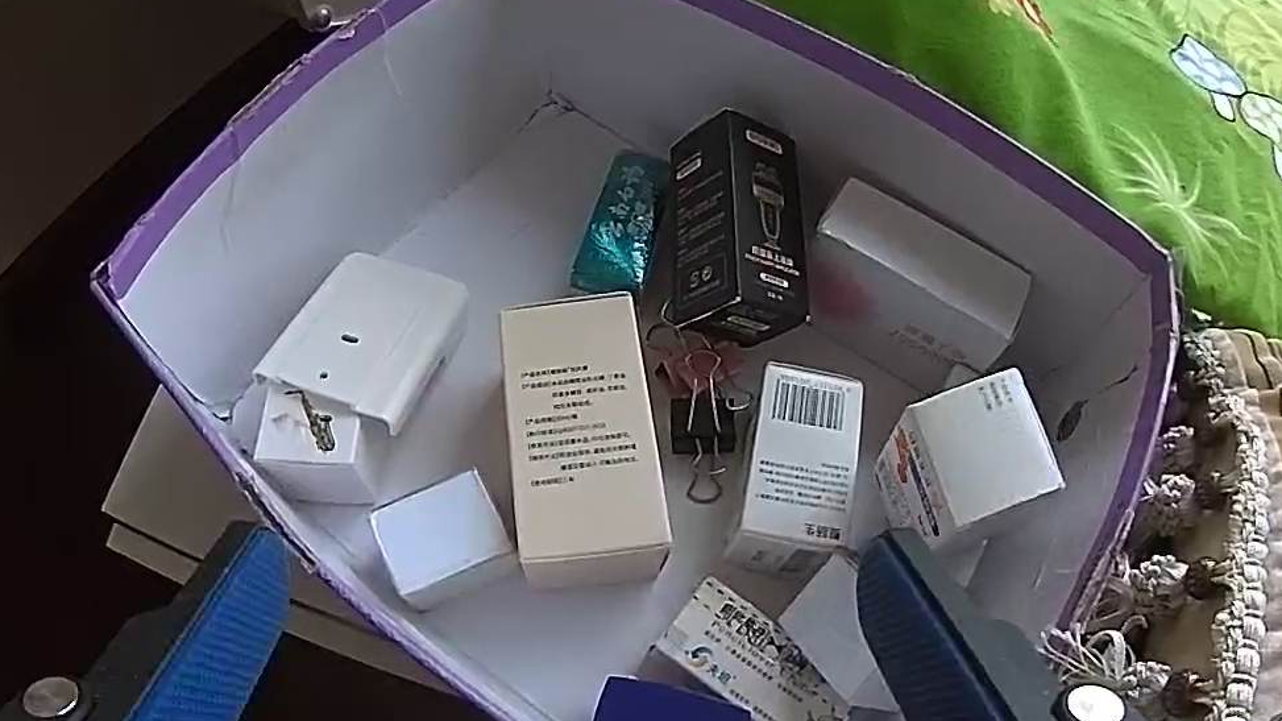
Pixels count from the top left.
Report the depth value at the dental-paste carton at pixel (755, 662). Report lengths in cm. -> 26.0 cm or so.
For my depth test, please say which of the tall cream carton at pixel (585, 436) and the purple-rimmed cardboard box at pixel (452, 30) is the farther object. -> The purple-rimmed cardboard box is the more distant one.
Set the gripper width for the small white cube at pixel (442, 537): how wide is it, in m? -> About 0.045 m, judging by the image.
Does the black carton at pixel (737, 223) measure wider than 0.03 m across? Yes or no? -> Yes.
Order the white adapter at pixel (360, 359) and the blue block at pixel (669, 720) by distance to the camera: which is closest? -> The closer one is the blue block.
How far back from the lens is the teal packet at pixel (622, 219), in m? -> Somewhere near 0.349 m.
